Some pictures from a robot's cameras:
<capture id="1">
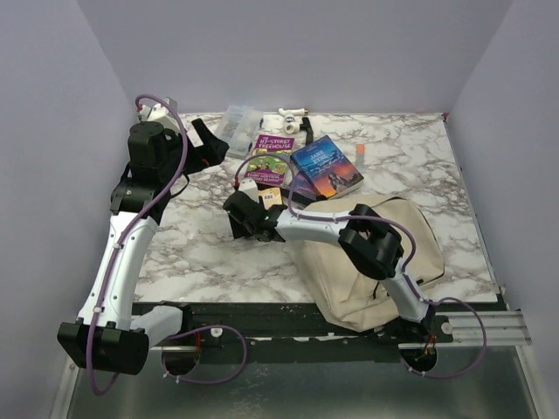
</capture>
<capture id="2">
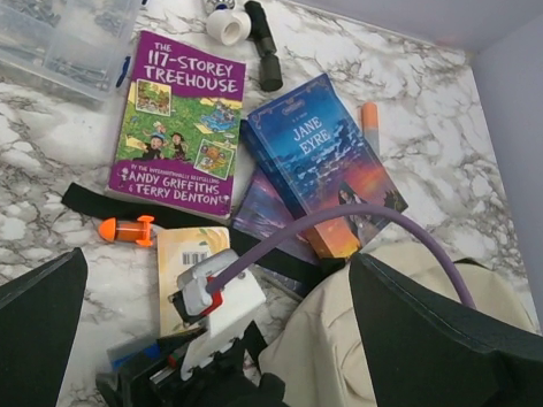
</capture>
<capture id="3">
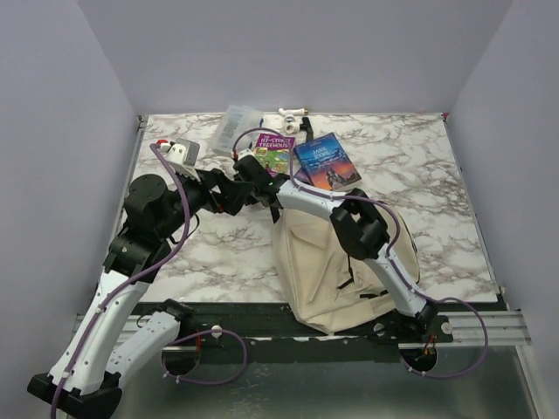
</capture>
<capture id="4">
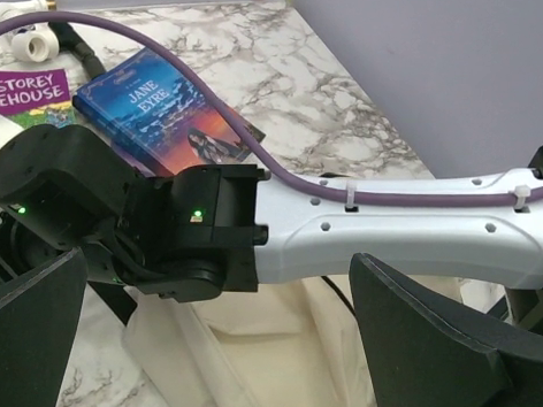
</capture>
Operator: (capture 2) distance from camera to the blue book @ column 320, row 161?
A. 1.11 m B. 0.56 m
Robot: B.
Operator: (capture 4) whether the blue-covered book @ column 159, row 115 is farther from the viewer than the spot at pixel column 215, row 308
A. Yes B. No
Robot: A.
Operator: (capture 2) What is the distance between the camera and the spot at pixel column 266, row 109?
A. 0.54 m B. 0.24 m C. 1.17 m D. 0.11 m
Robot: A.
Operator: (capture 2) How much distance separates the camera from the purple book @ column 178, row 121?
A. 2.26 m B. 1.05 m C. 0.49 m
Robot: C.
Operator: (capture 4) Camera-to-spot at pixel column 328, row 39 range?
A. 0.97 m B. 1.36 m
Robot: A.
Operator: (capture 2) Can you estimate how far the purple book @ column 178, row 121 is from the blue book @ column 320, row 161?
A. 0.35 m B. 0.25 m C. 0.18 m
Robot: C.
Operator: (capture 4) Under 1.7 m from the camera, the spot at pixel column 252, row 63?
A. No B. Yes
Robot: B.
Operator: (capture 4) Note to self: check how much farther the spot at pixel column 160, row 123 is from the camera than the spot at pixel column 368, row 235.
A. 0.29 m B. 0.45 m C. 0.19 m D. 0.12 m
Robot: A.
